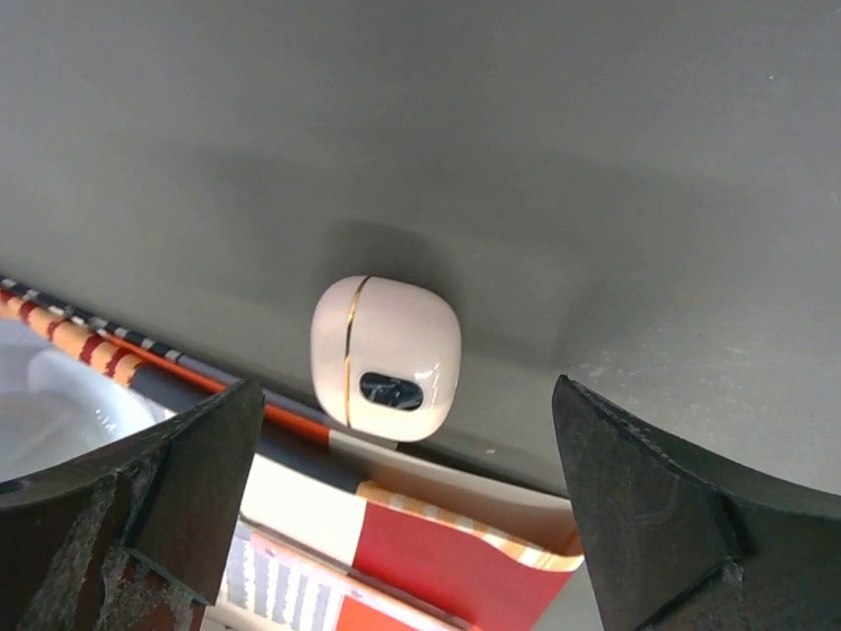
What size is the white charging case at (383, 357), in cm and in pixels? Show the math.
True size ≈ 4.4 cm
Edge pixels: (310, 339), (458, 376)
Apparent size = √((458 - 310)² + (376 - 339)²) = 153 px
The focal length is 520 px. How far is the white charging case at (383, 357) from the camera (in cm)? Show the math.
Distance = focal length × true size / apparent size = 520 × 4.4 / 153 = 15.0 cm
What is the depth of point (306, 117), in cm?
13.7
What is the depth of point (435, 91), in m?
0.124
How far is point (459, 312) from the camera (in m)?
0.156
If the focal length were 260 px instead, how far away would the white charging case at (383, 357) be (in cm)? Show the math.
Distance = focal length × true size / apparent size = 260 × 4.4 / 153 = 7.5 cm
